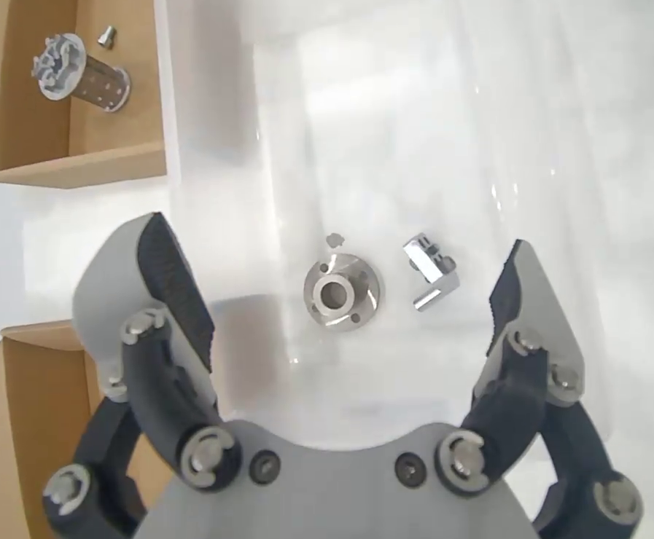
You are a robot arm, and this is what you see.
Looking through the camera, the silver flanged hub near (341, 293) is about 25.4 cm away.
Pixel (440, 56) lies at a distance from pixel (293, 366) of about 25.5 cm.
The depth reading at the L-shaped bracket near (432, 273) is 23.4 cm.
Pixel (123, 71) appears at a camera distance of 29.5 cm.
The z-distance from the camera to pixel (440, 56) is 23.4 cm.
